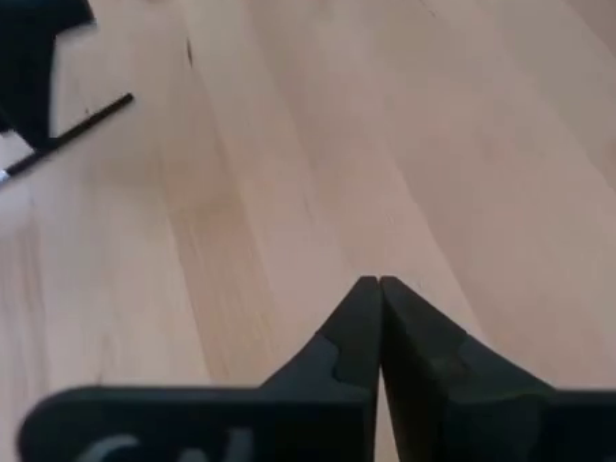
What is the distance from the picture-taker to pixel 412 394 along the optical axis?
0.075 meters

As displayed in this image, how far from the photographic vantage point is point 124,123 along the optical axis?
0.325 meters

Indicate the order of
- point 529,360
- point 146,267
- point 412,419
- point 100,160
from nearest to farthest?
point 412,419
point 529,360
point 146,267
point 100,160

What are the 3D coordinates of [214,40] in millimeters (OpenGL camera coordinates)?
(-68, 141, -331)

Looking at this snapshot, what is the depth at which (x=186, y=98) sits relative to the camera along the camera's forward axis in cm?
31.8

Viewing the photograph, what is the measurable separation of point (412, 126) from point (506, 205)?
0.239ft

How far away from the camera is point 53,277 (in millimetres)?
291

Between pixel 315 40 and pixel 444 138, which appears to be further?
pixel 315 40

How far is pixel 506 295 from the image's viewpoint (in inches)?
8.15

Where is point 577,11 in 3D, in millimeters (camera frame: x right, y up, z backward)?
(164, 134, -256)

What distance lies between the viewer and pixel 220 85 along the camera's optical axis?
314 millimetres

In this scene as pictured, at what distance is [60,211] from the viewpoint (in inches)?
12.23

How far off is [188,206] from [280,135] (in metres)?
0.073

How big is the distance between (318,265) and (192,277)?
7.6 cm

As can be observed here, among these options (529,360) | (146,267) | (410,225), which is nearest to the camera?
(529,360)

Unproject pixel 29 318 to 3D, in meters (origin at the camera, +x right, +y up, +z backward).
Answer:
(-0.172, -0.054, -0.284)

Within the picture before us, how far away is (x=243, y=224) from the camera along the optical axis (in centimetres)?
26.7

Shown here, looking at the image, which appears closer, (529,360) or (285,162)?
(529,360)

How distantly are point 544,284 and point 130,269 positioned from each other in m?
0.233

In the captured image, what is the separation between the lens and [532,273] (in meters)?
0.207

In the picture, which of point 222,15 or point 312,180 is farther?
point 222,15

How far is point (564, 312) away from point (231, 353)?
167mm

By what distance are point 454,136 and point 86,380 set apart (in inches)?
9.81
